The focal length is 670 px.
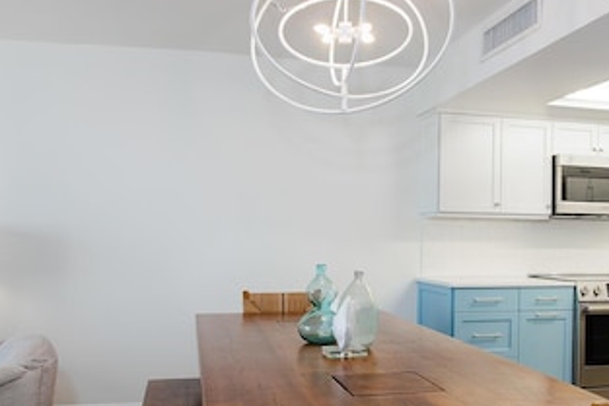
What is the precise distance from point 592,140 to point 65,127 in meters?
3.49

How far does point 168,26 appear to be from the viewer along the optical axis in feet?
13.0

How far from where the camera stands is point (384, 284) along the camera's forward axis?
4603 mm

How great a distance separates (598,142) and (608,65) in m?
1.57

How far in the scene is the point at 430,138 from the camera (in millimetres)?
4487

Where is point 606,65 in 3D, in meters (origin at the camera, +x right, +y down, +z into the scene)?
(1.45, -0.66, 3.16)

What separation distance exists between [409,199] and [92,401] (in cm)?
245

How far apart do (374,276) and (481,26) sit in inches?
71.1

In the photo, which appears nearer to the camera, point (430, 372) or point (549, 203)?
point (430, 372)

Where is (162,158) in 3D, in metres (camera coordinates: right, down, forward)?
(-0.89, -0.27, 4.43)

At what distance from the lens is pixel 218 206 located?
4.46 meters

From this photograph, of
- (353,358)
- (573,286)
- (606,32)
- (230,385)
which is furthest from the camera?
(573,286)

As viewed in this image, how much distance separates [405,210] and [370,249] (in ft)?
1.22

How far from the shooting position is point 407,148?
15.4 feet

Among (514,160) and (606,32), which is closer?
(606,32)

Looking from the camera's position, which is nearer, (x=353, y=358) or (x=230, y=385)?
(x=230, y=385)

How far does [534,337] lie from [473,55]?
1791 mm

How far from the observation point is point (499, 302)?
4.10 m

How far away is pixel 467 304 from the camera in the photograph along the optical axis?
4.07 m

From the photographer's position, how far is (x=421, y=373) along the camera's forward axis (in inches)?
77.7

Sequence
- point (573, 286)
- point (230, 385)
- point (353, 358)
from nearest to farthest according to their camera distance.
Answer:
1. point (230, 385)
2. point (353, 358)
3. point (573, 286)

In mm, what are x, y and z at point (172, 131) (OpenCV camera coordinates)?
(-830, -448, 4457)

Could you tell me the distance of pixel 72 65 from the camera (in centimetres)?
439
